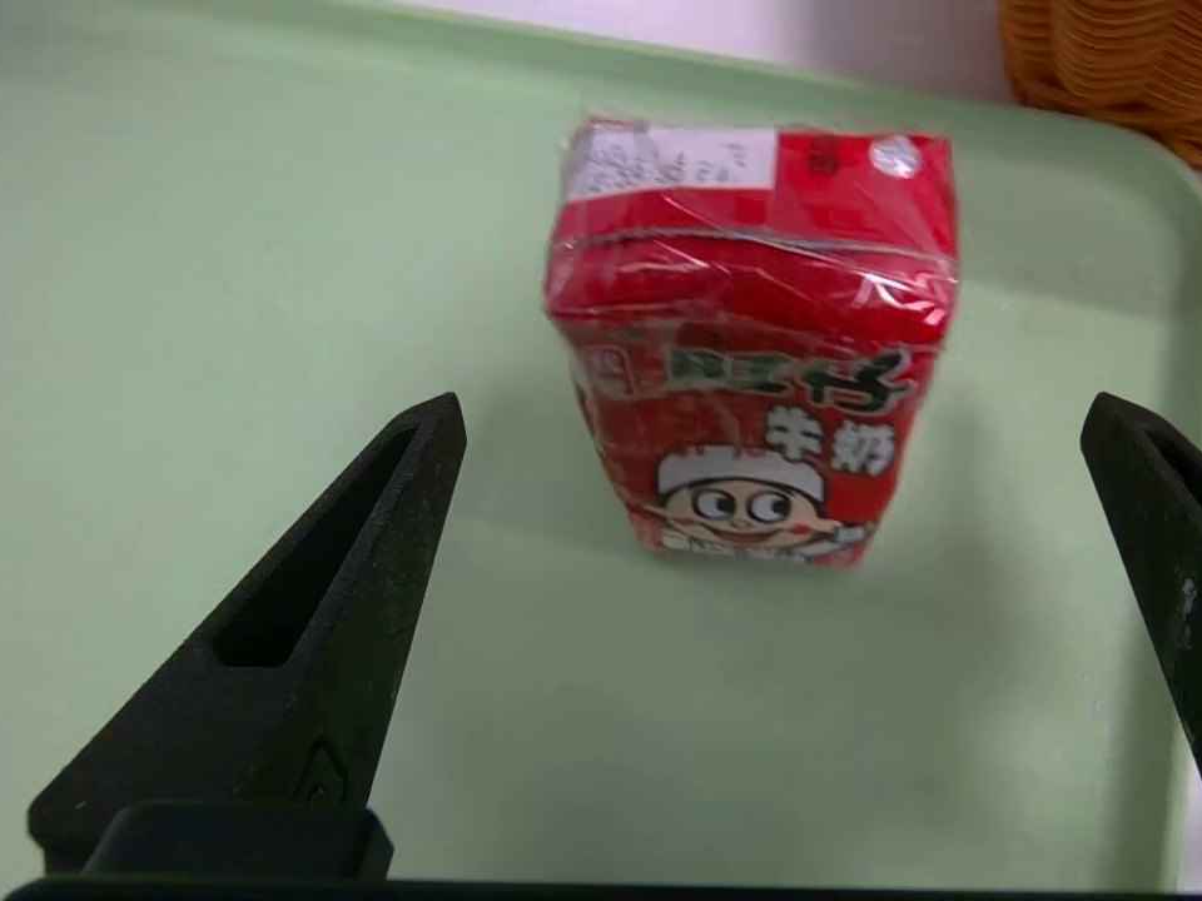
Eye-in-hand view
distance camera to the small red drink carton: 0.094 meters
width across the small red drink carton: 0.044 meters
